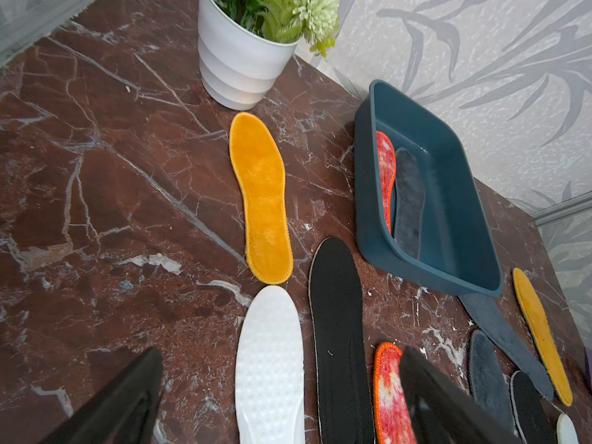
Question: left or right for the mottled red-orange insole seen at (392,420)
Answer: Right

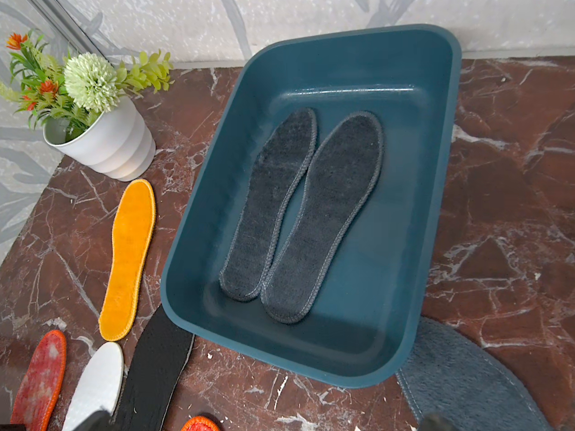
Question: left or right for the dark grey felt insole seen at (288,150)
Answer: Right

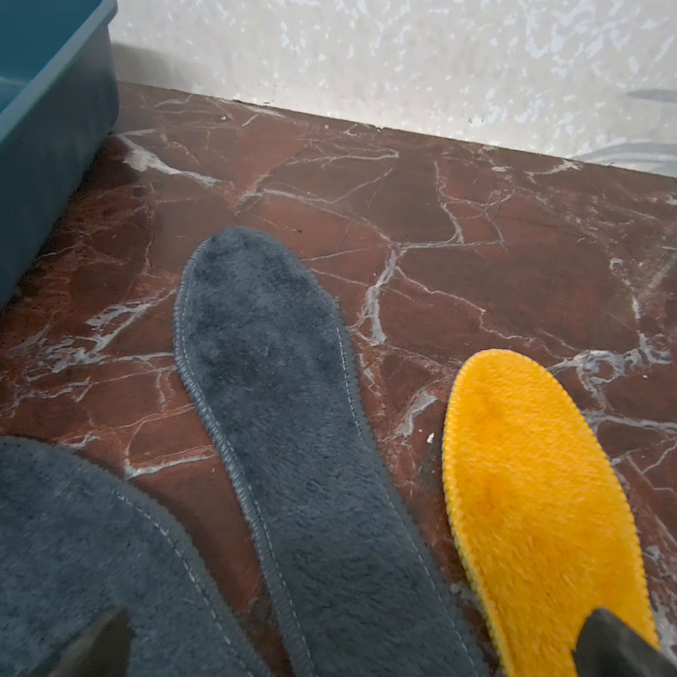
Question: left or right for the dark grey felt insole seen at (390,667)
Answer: Right

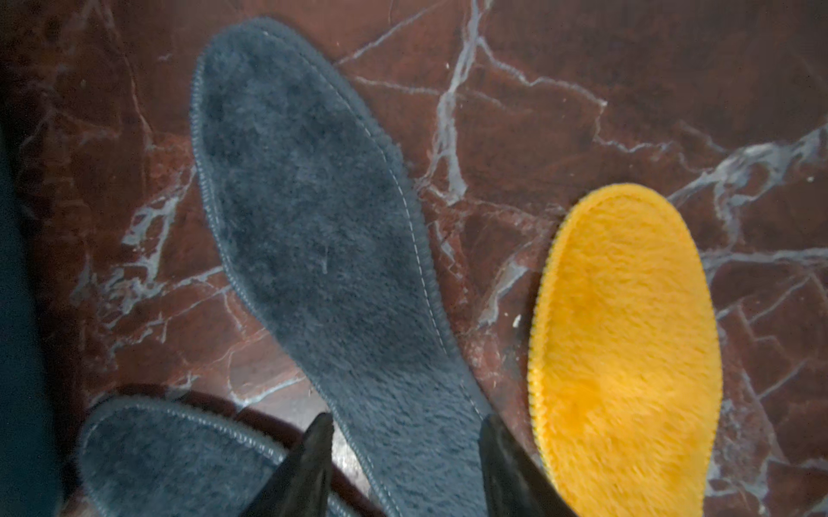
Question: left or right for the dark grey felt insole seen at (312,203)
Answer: Left

